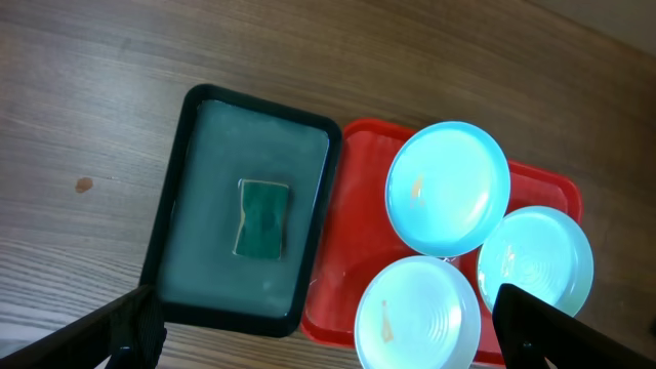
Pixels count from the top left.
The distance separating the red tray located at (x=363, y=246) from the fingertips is thirty-six centimetres.
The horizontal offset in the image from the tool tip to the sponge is eight centimetres left.
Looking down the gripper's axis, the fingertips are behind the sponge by twenty-eight centimetres.
